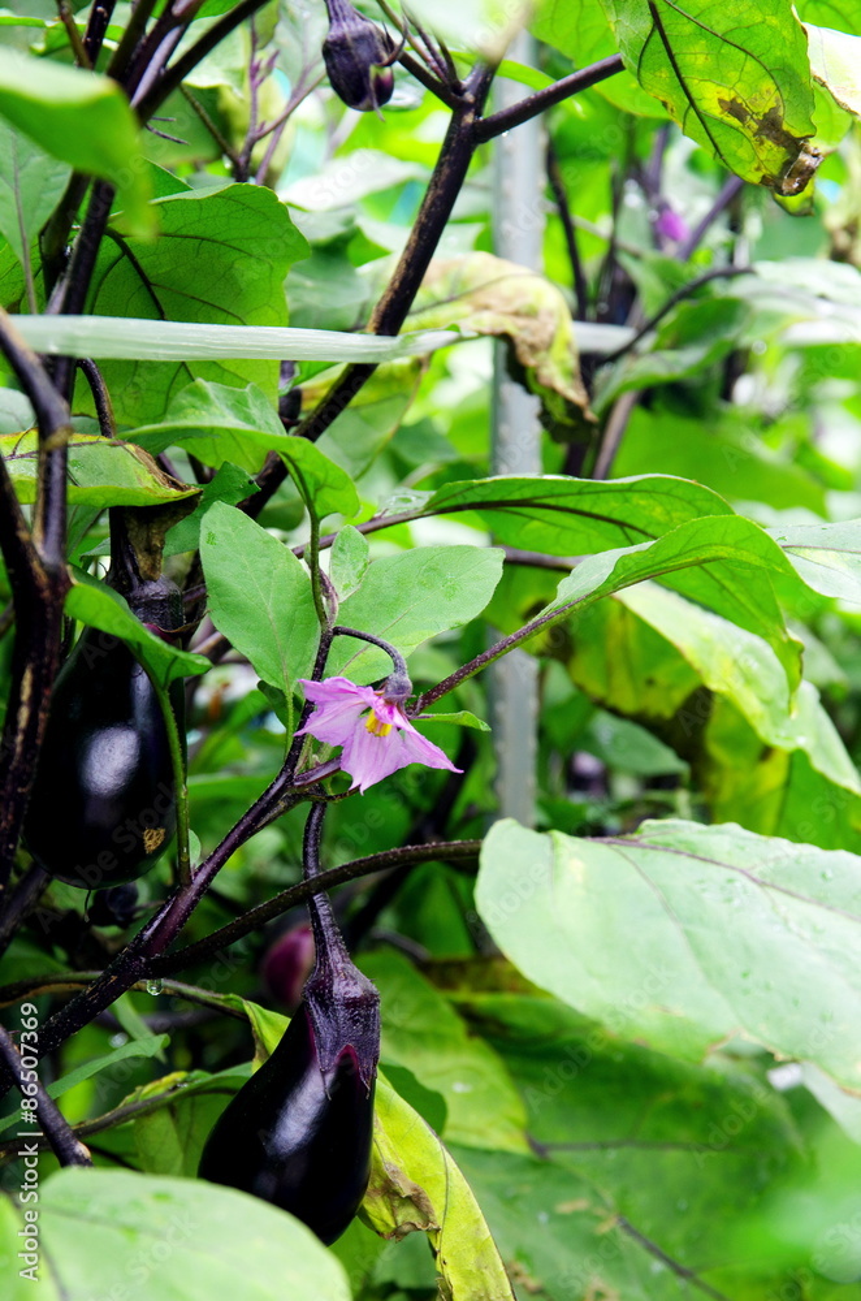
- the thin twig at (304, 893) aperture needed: 4 millimeters.
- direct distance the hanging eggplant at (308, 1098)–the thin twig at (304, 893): 57 millimeters.
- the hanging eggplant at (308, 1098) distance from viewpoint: 433 millimeters.
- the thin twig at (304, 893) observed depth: 446 millimeters.
